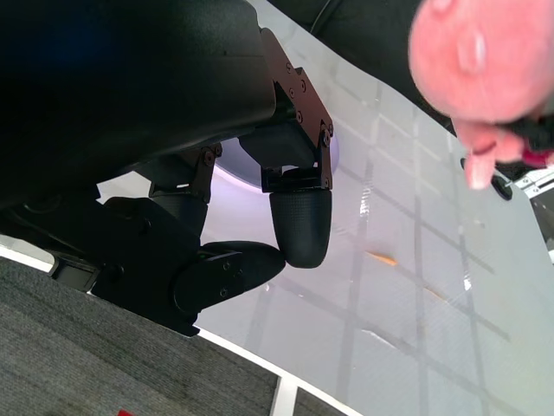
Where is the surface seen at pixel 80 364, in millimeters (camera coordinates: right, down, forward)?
(-456, 354, 768)

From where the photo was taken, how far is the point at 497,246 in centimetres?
55.9

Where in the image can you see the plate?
[333, 156]

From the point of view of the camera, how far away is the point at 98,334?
0.81 m

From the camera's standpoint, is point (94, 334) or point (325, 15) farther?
point (325, 15)

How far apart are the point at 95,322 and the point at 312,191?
0.88 meters

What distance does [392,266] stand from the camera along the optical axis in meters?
0.39

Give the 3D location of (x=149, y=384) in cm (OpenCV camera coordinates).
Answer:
(-31.9, 42.5, 82.0)

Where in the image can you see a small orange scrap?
[380,256]

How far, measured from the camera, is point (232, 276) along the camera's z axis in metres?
0.11

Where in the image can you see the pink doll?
(480, 61)

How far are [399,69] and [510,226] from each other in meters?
0.55

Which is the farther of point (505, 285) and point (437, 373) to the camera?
point (505, 285)

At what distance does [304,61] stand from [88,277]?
50.6 centimetres

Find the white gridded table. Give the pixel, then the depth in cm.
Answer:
(407, 313), 36.4 cm

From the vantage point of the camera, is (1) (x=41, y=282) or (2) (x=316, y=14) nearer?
(1) (x=41, y=282)

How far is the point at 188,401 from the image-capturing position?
2.777 feet

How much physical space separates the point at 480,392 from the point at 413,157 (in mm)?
342

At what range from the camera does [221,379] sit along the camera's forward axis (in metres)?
0.91

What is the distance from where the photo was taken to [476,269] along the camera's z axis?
0.49m

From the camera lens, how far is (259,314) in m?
0.27
